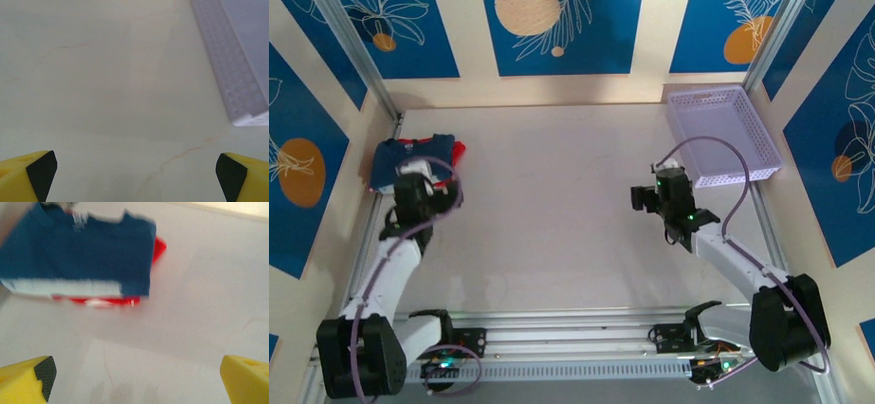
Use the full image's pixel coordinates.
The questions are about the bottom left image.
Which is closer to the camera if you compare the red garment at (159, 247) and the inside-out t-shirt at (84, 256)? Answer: The inside-out t-shirt.
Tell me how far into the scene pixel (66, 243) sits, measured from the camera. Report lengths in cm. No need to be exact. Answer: 25 cm.
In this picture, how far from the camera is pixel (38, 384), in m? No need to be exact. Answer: 0.08 m.
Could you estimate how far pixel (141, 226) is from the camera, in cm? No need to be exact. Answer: 28 cm.
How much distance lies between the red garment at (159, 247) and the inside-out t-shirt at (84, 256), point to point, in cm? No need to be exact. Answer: 15 cm.
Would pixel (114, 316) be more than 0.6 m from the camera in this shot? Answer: No.
